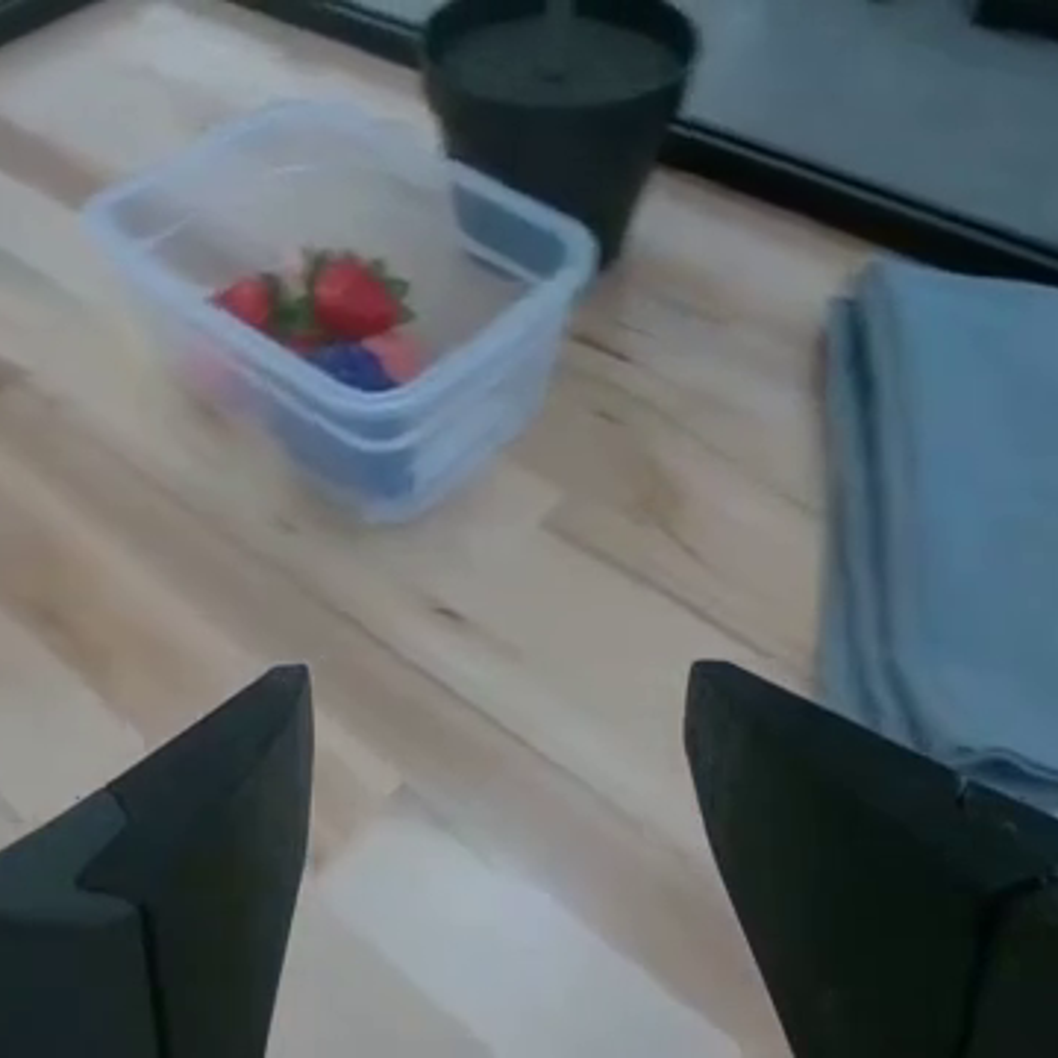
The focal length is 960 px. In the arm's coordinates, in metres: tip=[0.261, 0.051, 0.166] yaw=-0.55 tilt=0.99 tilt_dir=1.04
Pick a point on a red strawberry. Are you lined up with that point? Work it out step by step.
Red strawberry: pixel (354, 292)
Going straight down, the gripper lands at: (461, 1014)
Error right in the image ≈ -0.038 m
Error up in the image ≈ 0.257 m
Image right, in the arm's axes = (cos(yaw), sin(yaw)) = (cos(-0.55), sin(-0.55)) = (0.853, -0.523)
Image up, in the arm's axes = (-sin(yaw), cos(yaw)) = (0.523, 0.853)
Move = error right × image right + error up × image up = -0.038 × (0.853, -0.523) + 0.257 × (0.523, 0.853) = (0.102, 0.239) m
New position = tip + move = (0.261, 0.051) + (0.102, 0.239) = (0.363, 0.290) m
Distance to move = √(0.102² + 0.239²) = 0.260 m
Lined up (within 0.02 m)? 0.260 ≥ 0.02, so no
